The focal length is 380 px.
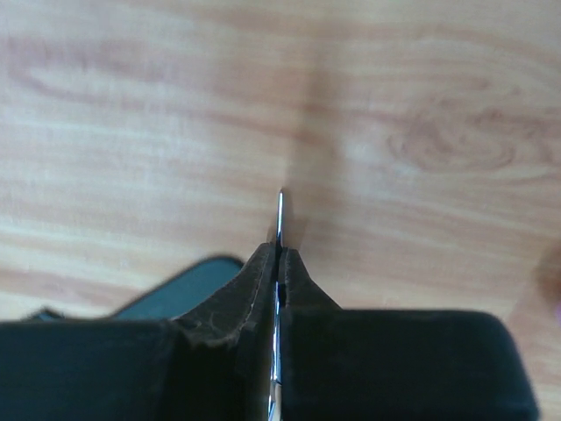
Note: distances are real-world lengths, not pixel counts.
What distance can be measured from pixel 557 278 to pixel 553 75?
87mm

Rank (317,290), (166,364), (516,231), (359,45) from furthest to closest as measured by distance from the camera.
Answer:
(516,231)
(359,45)
(317,290)
(166,364)

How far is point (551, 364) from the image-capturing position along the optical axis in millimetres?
179

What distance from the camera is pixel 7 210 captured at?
15.0 centimetres

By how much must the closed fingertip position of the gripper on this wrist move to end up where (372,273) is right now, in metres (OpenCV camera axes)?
(0.039, 0.009, 0.008)

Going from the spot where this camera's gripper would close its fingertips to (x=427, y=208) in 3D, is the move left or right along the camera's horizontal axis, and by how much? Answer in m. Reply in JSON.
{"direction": "right", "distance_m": 0.057}

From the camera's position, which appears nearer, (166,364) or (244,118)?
(166,364)

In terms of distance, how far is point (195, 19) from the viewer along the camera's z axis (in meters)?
0.116

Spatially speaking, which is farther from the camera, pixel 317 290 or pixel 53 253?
pixel 53 253

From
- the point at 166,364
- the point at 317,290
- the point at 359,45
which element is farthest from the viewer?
the point at 359,45

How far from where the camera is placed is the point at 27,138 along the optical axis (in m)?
0.136

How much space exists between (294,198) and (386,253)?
4.5 centimetres

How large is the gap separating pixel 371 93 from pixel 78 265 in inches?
5.36

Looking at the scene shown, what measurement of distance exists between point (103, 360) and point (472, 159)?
0.136 metres

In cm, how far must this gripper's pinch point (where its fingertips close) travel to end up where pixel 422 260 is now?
6.0

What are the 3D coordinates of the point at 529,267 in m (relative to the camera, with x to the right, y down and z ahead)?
(0.105, 0.024, 0.153)

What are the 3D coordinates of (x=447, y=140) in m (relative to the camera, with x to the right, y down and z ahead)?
(0.059, -0.025, 0.130)

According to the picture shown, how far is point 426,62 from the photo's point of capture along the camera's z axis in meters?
0.119

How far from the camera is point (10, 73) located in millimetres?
126

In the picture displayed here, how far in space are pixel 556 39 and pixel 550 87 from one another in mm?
15

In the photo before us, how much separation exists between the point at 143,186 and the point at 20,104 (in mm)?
48

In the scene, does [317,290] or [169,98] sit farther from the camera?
[169,98]

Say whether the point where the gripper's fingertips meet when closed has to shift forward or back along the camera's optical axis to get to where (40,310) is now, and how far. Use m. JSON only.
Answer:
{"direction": "forward", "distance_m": 0.024}

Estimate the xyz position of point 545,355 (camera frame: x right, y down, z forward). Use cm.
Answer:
(12.9, 7.0, 17.6)

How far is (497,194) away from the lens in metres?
0.139

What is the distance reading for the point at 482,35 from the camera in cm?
11.5

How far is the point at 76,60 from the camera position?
0.404 feet
